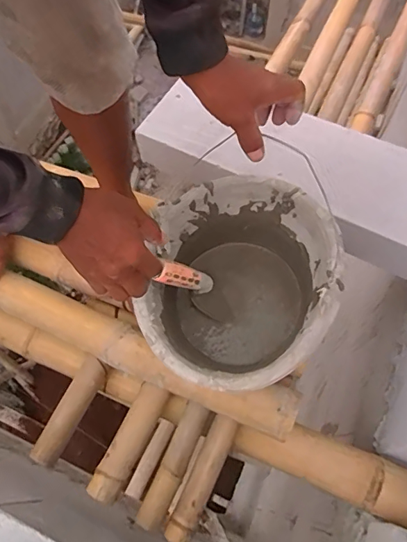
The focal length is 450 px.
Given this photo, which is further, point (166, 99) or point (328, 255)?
point (166, 99)

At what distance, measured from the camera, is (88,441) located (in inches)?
65.01

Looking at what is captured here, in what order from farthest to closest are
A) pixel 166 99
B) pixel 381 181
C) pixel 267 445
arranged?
pixel 166 99 → pixel 381 181 → pixel 267 445

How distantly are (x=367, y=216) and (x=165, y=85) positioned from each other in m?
0.56

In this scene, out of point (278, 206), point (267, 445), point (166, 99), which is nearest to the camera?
point (278, 206)

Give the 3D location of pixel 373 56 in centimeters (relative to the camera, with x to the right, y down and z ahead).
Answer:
(42.6, -54.2, 114.7)

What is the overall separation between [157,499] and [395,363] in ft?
1.72

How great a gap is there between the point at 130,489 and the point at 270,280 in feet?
1.31

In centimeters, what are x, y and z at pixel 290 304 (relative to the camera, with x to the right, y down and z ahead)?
(13.7, 5.2, 72.4)

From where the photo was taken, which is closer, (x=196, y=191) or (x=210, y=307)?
(x=196, y=191)

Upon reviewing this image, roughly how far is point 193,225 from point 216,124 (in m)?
0.34

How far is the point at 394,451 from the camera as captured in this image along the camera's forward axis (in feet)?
2.57

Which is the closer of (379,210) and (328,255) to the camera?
(328,255)

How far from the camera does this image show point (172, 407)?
79.9 centimetres

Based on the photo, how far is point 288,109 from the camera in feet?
1.61

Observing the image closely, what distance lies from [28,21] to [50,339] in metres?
0.60

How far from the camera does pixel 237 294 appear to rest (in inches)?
28.66

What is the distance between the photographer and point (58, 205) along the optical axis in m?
0.38

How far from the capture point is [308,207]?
0.61m

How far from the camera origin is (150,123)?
3.048 feet

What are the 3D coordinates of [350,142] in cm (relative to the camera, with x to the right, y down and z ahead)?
(28.1, -24.8, 87.8)

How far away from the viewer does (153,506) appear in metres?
0.69

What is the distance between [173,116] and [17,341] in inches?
22.23
